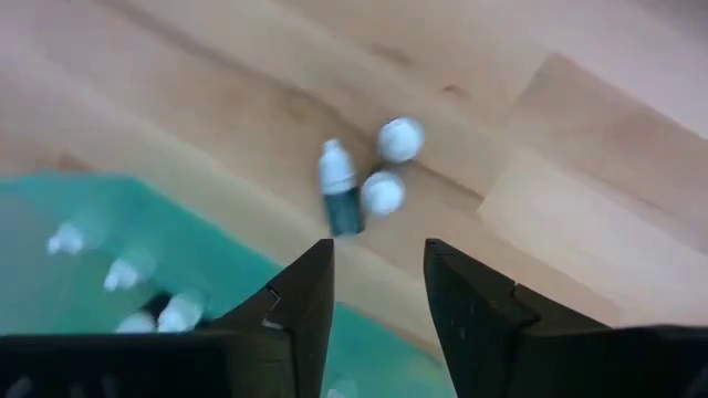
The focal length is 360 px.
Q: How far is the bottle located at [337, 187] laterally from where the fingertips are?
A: left by 1.7 cm
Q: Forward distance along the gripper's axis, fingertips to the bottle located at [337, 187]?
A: about 7.1 cm
